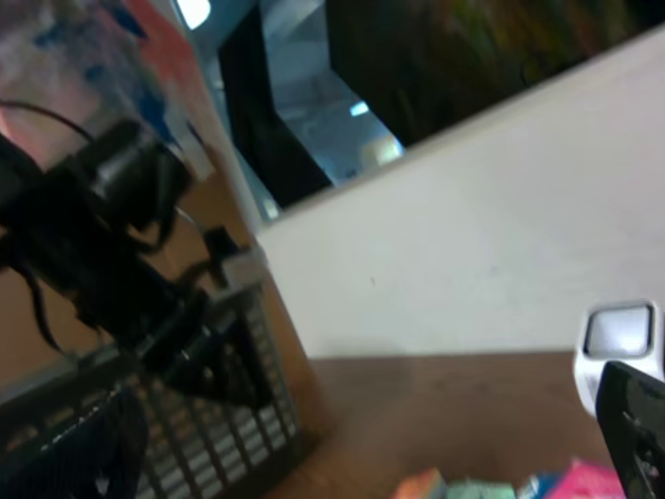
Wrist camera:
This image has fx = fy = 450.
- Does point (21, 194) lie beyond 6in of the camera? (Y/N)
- Y
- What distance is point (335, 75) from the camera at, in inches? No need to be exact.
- 43in
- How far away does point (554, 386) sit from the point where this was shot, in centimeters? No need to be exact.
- 58cm
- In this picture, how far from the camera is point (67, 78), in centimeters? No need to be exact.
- 103cm
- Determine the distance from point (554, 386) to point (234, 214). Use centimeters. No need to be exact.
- 85cm
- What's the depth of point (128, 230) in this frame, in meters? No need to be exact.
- 0.34m
